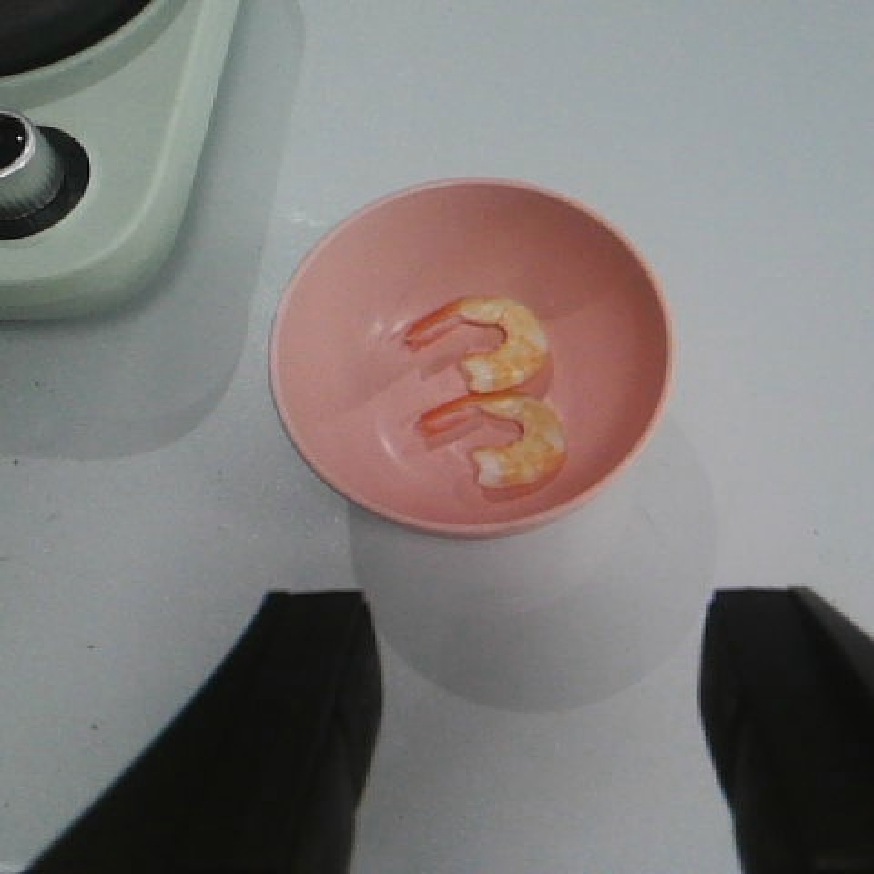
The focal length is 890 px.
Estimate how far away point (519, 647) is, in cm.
31.8
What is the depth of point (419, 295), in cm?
35.0
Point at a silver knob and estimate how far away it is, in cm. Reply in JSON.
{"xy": [0, 159], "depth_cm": 30.3}
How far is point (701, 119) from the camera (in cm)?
41.6
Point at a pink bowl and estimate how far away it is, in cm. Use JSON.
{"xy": [434, 244], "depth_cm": 34.0}
